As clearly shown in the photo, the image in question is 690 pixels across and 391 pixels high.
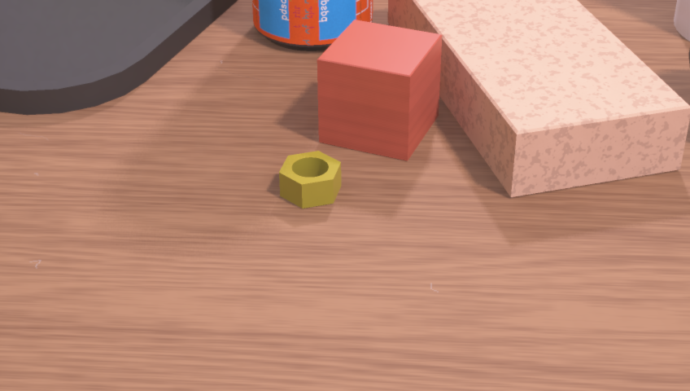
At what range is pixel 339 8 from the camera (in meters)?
0.473

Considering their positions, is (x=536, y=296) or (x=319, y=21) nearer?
(x=536, y=296)

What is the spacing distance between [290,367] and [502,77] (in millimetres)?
145

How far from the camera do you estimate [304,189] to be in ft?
1.254

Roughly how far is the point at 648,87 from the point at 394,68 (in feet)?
0.299

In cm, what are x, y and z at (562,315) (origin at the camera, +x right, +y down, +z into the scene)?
(6.6, 3.6, 33.9)

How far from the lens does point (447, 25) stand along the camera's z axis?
44.3 cm

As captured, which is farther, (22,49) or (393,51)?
(22,49)

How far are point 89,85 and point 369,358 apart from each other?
0.596ft

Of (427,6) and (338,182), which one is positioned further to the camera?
(427,6)

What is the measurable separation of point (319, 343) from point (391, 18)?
0.211 m

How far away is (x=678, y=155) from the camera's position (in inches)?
15.76

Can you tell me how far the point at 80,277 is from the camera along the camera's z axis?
35.6 cm

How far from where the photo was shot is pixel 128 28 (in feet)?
1.635

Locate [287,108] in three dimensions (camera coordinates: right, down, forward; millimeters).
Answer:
(-23, -34, 444)

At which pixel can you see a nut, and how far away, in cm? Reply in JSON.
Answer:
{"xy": [310, 179], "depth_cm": 38.3}

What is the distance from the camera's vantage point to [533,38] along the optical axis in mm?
433

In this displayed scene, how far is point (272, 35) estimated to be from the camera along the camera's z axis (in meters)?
0.483
